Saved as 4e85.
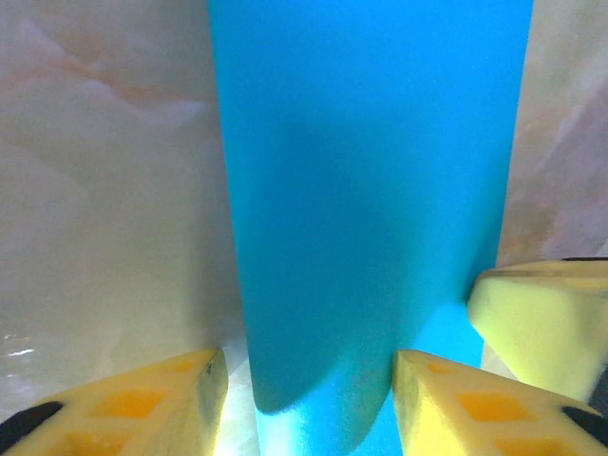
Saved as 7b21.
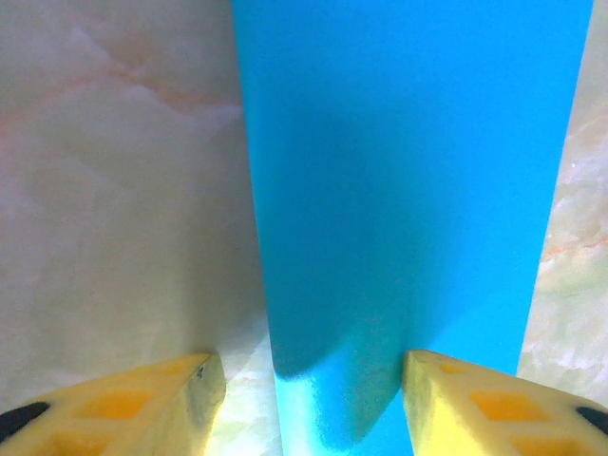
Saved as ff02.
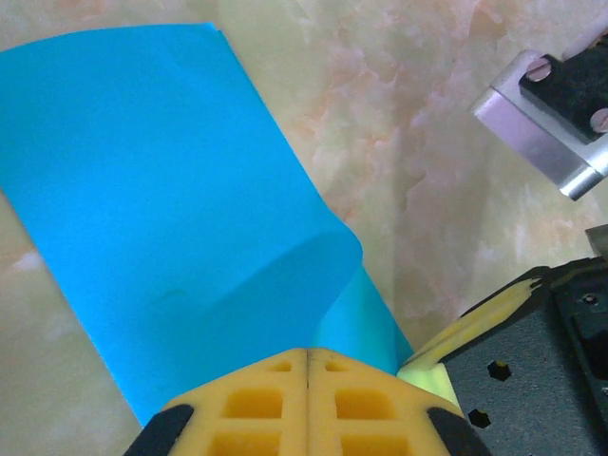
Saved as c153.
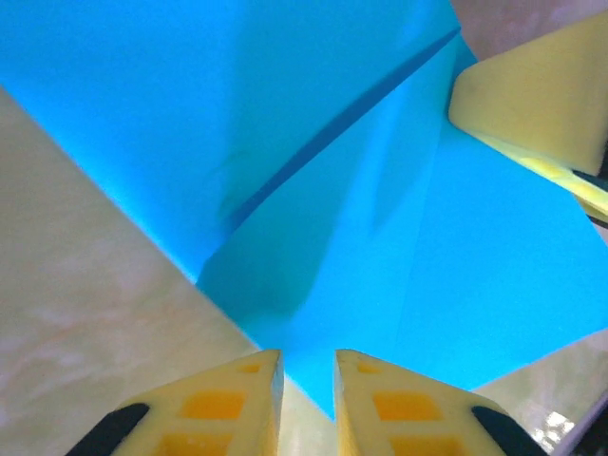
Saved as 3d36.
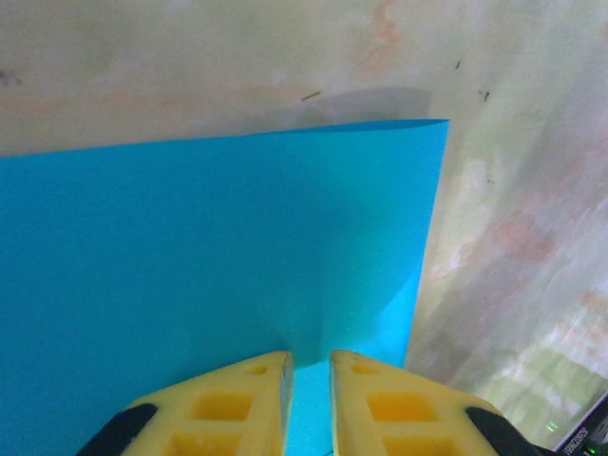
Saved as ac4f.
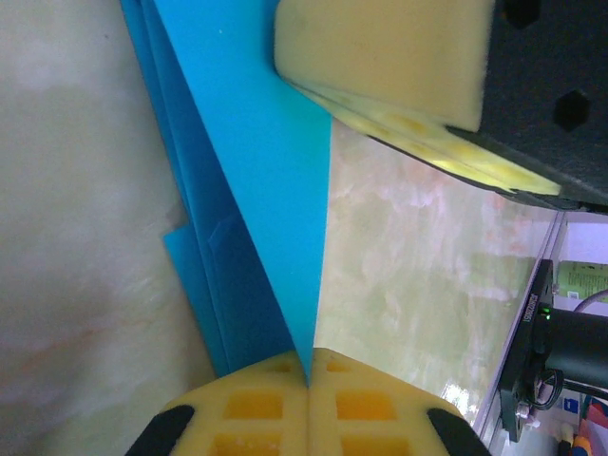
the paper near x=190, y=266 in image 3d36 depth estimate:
6.6cm
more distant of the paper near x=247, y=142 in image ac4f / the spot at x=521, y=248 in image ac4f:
The spot at x=521, y=248 in image ac4f
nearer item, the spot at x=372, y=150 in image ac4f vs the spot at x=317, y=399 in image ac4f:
The spot at x=317, y=399 in image ac4f
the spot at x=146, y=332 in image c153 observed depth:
8.7cm
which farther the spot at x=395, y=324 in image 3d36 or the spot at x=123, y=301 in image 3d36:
The spot at x=395, y=324 in image 3d36
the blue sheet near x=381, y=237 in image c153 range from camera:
10.5cm
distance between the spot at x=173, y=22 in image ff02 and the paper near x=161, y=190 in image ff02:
7.4cm
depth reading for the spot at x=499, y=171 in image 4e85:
11.1cm
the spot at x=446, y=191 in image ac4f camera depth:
18.2cm
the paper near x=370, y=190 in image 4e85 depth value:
9.1cm
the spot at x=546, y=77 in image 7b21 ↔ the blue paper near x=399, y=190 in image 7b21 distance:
4.8cm
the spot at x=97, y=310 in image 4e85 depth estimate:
7.8cm
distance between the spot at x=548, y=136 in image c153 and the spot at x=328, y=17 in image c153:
5.8cm
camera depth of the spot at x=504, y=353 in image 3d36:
17.9cm
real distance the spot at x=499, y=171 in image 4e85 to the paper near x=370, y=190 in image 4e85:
4.8cm
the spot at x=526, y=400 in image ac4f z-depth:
31.9cm
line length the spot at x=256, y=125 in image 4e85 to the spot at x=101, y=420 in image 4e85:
6.0cm
